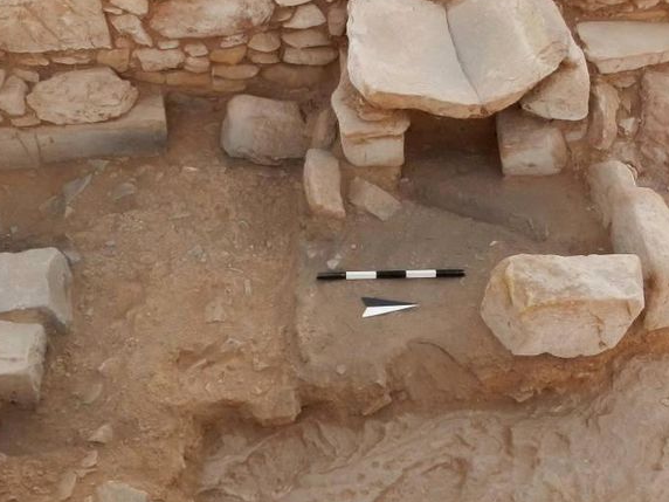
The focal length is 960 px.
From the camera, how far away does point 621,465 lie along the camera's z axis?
3964mm

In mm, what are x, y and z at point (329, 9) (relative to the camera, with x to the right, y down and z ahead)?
(-31, -1198, 4864)

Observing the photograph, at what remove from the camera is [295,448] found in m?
4.06

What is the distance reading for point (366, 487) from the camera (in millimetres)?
3922

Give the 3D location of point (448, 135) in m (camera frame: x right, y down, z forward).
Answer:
(0.56, -0.57, 4.80)

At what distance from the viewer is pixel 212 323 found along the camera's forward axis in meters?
4.21

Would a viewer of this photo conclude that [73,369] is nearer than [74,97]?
Yes

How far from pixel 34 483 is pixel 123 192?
1677 mm

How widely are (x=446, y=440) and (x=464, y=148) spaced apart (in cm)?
151

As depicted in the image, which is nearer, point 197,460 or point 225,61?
point 197,460

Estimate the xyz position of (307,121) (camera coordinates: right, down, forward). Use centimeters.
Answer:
(-15, -67, 501)

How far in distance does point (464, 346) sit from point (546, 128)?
46.1 inches

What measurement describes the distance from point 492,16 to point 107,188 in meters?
2.05

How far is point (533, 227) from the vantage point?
4387mm

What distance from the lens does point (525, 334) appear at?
3.85m

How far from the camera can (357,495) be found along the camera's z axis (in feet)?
12.8

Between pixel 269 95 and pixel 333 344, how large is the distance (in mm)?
1639

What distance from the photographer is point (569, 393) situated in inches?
164

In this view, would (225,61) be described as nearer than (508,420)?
No

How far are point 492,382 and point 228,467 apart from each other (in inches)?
46.0

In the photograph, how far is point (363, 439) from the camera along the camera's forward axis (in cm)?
406
